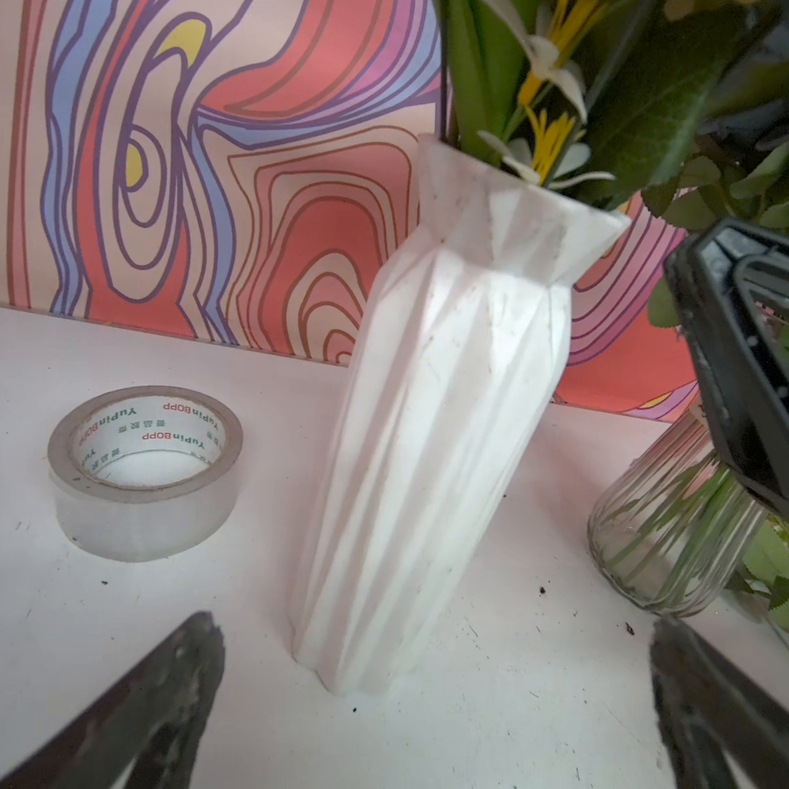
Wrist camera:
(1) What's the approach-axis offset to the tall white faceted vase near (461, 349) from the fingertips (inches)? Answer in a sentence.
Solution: Moving straight along its axis, the tool tip reaches the level of the tall white faceted vase after 2.6 in.
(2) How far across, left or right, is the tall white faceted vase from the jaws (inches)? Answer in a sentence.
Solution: Measured left/right from the fingertips, the tall white faceted vase sits 0.4 in to the right.
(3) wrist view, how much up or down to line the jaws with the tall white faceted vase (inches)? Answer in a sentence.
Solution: Aligning the fingers with the tall white faceted vase, as seen in the wrist camera, takes a vertical move of 1.4 in up.
